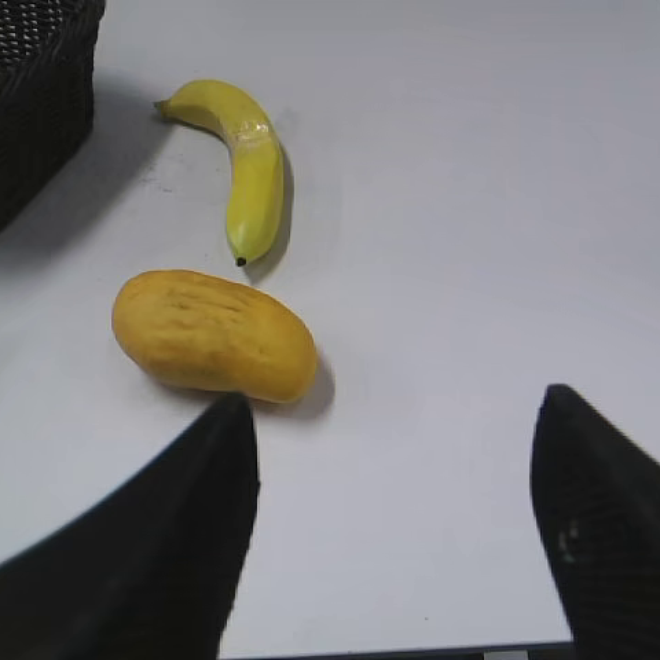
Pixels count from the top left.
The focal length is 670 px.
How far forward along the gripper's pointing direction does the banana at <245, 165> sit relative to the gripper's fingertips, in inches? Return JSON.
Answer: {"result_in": 12.9}
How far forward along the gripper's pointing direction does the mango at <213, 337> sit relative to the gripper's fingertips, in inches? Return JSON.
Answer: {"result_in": 7.8}
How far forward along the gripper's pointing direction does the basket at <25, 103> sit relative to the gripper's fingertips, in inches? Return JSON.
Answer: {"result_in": 12.0}
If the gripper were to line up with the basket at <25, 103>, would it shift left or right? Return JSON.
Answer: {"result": "left"}
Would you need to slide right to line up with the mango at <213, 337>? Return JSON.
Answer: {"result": false}
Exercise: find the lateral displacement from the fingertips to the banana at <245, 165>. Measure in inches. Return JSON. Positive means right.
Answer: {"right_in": -3.6}
